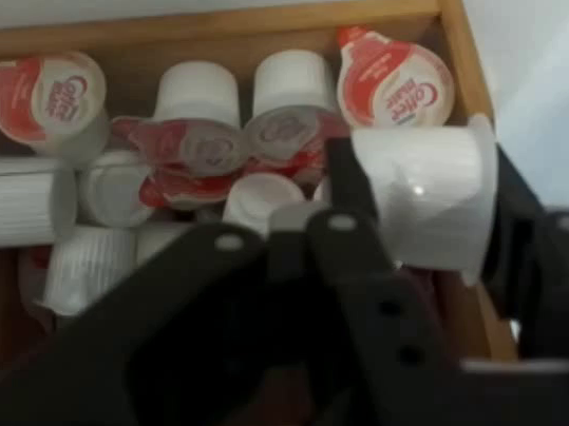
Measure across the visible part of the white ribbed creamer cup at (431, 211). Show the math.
Real size ~ 3.0 cm
Endpoints: (422, 127), (438, 269)
Apparent size = sqrt((438 - 422)**2 + (269 - 127)**2) = 143 px
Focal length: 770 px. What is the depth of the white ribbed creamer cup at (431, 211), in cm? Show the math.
Depth = focal length * real size / apparent size = 770 * 3.0 / 143 = 16.2 cm
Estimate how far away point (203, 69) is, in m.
0.26
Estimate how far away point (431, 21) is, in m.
0.25
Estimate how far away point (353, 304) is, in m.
0.10
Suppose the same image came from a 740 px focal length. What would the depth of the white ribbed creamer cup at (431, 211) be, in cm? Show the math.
Depth = focal length * real size / apparent size = 740 * 3.0 / 143 = 15.5 cm
